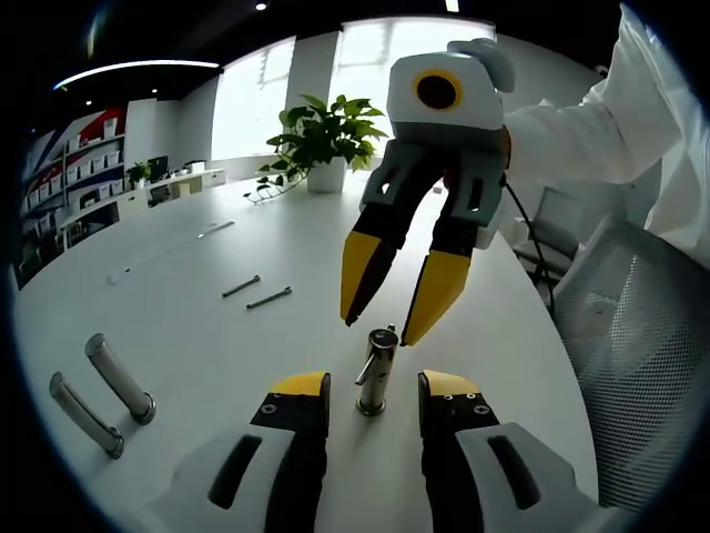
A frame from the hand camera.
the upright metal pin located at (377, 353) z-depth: 4.0 in
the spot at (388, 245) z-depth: 5.2 in
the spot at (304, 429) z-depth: 2.5 in
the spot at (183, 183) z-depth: 94.3 in
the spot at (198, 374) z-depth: 5.0 in
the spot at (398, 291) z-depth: 10.3 in
